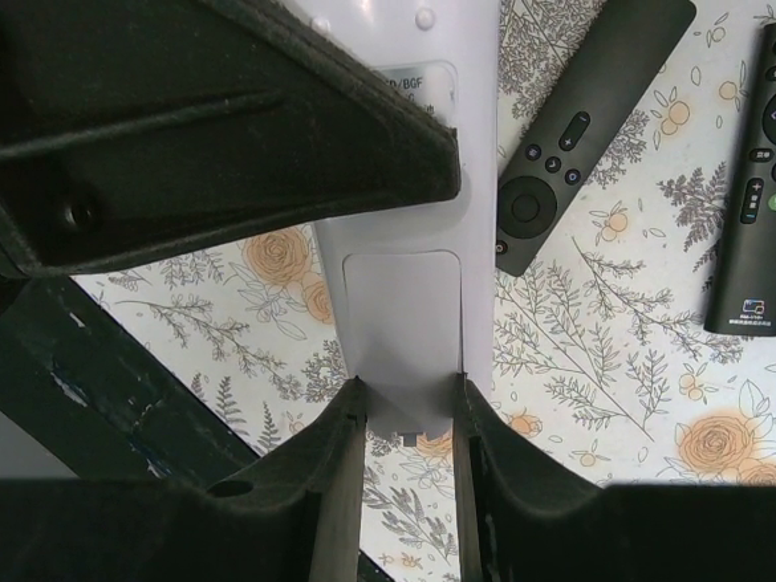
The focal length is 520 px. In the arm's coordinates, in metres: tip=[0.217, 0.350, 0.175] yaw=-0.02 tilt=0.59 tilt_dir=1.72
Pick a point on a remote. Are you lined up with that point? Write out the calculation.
Remote: at (636, 33)
Spot straight below the gripper: (412, 390)
Error right in the image ≈ 0.088 m
Error up in the image ≈ 0.122 m
Image right, in the arm's axes = (cos(yaw), sin(yaw)) = (cos(-0.02), sin(-0.02)) = (1.000, -0.020)
Image up, in the arm's axes = (-sin(yaw), cos(yaw)) = (0.020, 1.000)
Move = error right × image right + error up × image up = 0.088 × (1.000, -0.020) + 0.122 × (0.020, 1.000) = (0.090, 0.120) m
New position = tip + move = (0.217, 0.350) + (0.090, 0.120) = (0.307, 0.470) m
Distance to move = √(0.090² + 0.120²) = 0.150 m
Lined up (within 0.02 m)? 0.150 ≥ 0.02, so no
